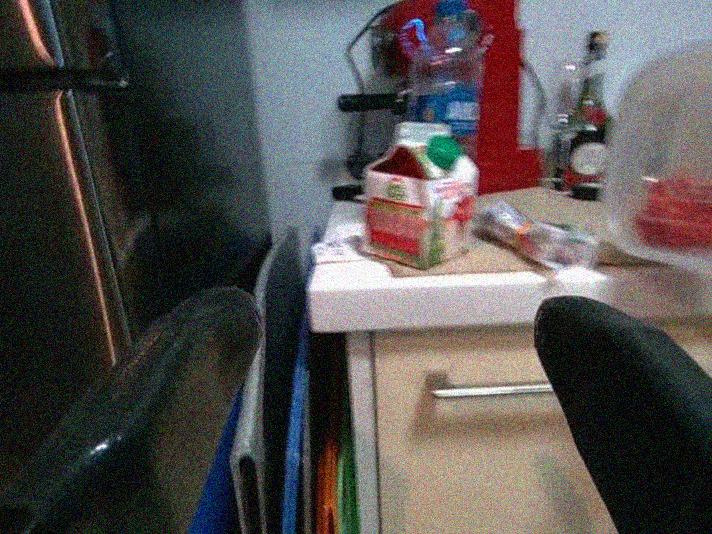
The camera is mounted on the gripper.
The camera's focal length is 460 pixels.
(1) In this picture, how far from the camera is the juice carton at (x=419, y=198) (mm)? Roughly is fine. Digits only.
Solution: 332
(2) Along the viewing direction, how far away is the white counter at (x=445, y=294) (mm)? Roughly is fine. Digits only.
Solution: 329
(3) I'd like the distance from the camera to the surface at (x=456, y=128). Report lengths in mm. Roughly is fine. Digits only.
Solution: 404
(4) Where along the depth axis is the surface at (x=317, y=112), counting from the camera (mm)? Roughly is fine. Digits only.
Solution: 827
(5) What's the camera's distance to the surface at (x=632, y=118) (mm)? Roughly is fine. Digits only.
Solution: 313
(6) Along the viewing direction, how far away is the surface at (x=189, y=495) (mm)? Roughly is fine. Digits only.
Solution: 71
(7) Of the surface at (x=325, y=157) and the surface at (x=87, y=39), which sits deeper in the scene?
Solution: surface at (x=325, y=157)
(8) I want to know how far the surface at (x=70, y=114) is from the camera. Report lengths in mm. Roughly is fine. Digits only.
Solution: 274
